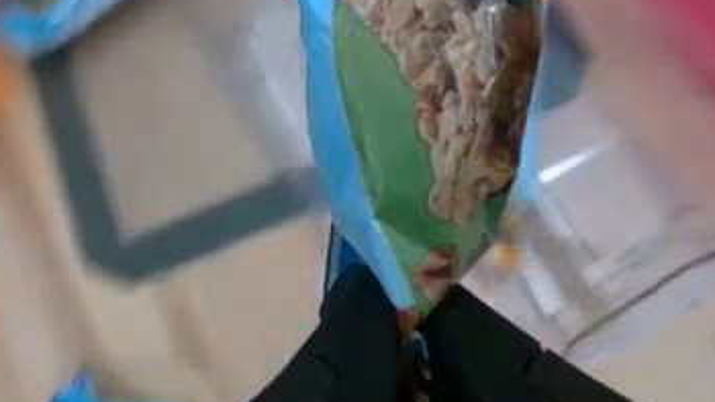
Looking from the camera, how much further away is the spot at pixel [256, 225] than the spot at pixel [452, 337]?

Something like 10.7 in.

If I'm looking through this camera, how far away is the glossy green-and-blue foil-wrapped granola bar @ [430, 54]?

Roughly 3.3 in.

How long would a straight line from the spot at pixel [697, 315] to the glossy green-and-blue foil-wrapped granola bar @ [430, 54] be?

My estimate is 11.5 in.

